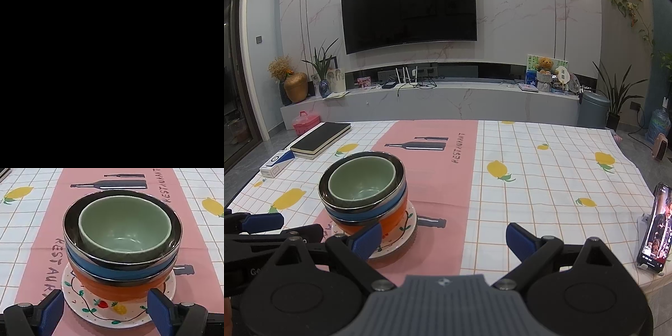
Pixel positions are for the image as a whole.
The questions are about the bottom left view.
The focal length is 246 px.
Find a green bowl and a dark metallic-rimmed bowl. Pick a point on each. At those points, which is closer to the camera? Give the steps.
Green bowl: pixel (124, 230), depth ≈ 28.3 cm
Dark metallic-rimmed bowl: pixel (173, 242), depth ≈ 23.4 cm
Comparison: 23.4 < 28.3
Closer to the camera: dark metallic-rimmed bowl
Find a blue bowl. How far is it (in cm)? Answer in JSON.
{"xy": [120, 274], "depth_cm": 21.6}
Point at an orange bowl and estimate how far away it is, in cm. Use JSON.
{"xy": [120, 290], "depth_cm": 23.0}
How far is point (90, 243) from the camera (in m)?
0.226
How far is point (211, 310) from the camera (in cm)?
29.0
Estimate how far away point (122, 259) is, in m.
0.218
